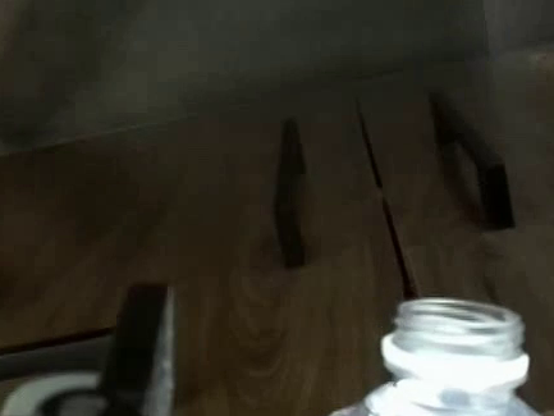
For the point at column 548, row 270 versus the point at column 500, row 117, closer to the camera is the point at column 548, row 270.
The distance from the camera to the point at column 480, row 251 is 39.8 cm.
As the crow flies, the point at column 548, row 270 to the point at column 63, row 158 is 67.7 cm.
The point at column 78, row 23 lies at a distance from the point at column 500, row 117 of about 56.9 cm.
